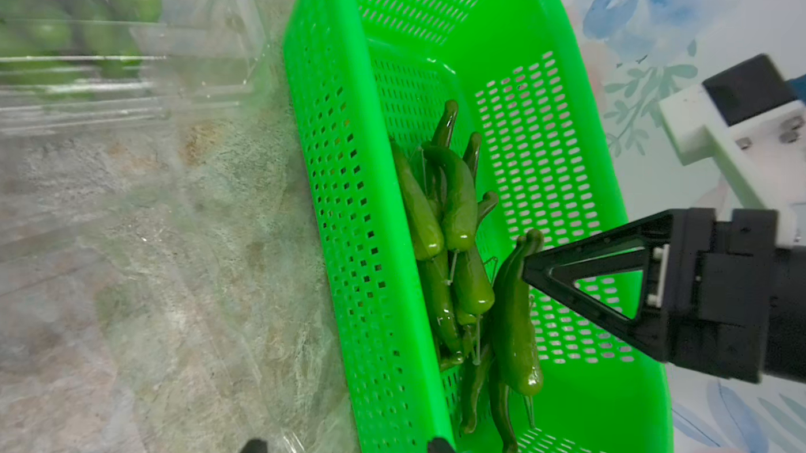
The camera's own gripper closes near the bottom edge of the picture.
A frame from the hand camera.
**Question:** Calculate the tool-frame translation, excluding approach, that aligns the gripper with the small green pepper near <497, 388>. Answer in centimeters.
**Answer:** Right: 10.7 centimeters, down: 13.2 centimeters

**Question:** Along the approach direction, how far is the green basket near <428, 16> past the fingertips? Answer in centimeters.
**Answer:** 28.9 centimeters

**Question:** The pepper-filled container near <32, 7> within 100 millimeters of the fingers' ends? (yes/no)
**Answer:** No

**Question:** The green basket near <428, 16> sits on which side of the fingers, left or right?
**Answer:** Right

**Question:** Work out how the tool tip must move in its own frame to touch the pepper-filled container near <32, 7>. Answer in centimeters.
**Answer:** Left: 11.8 centimeters, up: 9.4 centimeters, forward: 10.2 centimeters

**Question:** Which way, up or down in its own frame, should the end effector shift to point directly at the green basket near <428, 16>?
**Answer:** Up

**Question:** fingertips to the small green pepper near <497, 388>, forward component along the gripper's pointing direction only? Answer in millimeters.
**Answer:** 139 millimeters

